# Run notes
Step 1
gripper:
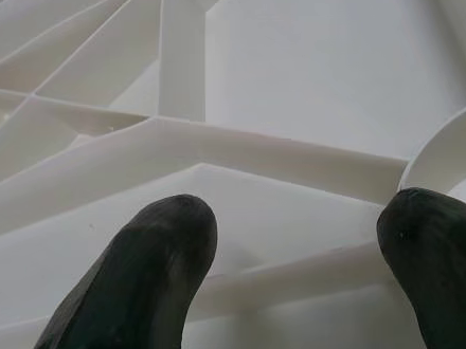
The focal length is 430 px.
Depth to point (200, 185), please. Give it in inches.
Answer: 6.3 inches.
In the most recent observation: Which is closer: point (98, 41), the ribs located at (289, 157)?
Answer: The ribs located at (289, 157).
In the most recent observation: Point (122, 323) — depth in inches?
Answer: 2.4 inches.
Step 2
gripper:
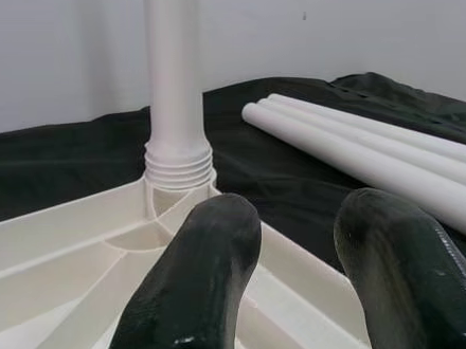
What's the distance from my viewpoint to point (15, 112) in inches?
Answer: 17.3 inches.
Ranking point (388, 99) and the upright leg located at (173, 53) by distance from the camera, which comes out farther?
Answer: Point (388, 99).
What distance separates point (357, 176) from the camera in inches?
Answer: 15.1 inches.
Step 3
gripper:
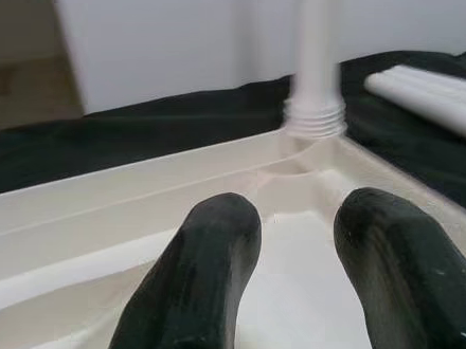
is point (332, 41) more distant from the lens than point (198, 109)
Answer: No.
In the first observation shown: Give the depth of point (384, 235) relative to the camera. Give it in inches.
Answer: 3.7 inches.
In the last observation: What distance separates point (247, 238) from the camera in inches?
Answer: 3.6 inches.
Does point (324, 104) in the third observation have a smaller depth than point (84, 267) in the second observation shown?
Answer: No.
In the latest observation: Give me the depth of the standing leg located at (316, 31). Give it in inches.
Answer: 13.6 inches.
